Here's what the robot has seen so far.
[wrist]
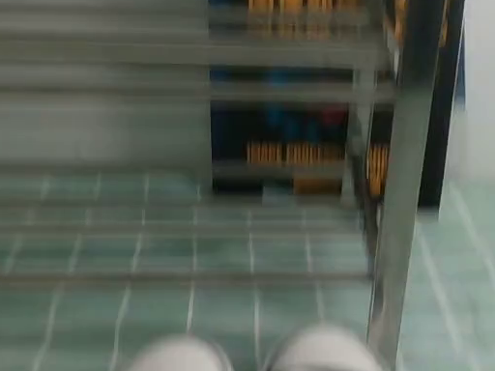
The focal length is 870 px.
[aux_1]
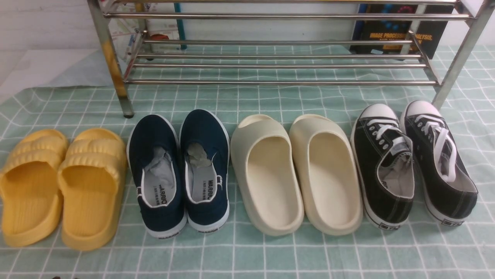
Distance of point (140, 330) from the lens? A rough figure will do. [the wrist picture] Seen from the camera, point (140, 330) lies at a depth of 25in.
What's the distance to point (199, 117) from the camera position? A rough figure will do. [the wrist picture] Along the camera's viewing axis, point (199, 117) is 32in out.
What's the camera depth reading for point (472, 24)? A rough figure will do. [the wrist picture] The camera is separated from point (472, 24) by 30in.
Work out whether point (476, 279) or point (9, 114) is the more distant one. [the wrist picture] Comparing point (476, 279) with point (9, 114), the object at greater depth is point (9, 114).
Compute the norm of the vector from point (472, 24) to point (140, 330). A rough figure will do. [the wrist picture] Point (472, 24) and point (140, 330) are 16in apart.
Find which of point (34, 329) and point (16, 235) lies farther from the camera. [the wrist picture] In terms of distance to the camera, between point (34, 329) and point (16, 235) the larger belongs to point (16, 235).
